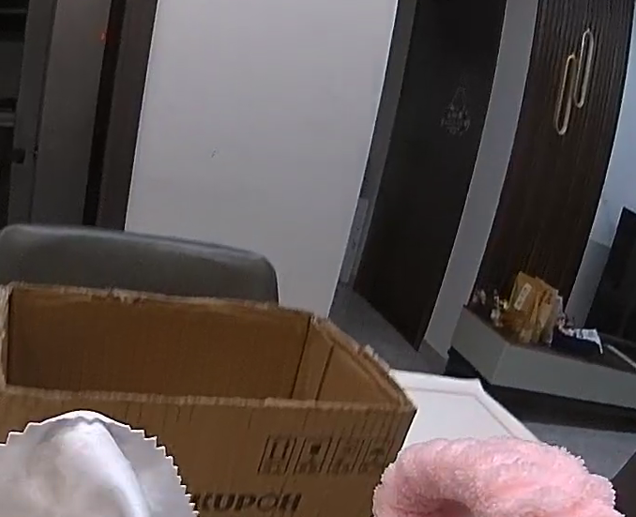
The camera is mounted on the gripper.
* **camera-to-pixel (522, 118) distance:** 8 feet.
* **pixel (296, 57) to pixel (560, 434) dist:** 7 feet.
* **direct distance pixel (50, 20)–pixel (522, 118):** 7 feet.
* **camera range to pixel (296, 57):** 5 feet.
